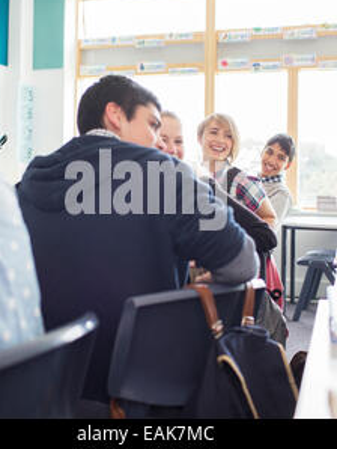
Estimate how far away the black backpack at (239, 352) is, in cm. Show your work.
Opposite edges: (247, 283), (247, 418)
True size ≈ 25.2 cm
Size in pixels = 418 − 283 = 135 px
Focal length ≈ 500 px
Depth = focal length × true size ÷ size in pixels = 500 × 25.2 ÷ 135 = 93.3 cm
